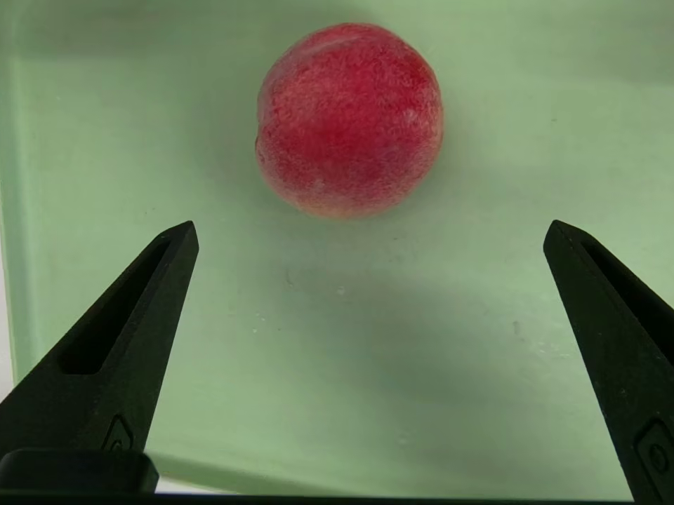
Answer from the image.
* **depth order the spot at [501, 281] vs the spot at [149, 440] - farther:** the spot at [149, 440]
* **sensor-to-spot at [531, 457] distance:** 0.225 m
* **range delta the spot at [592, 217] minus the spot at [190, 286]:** -0.040 m
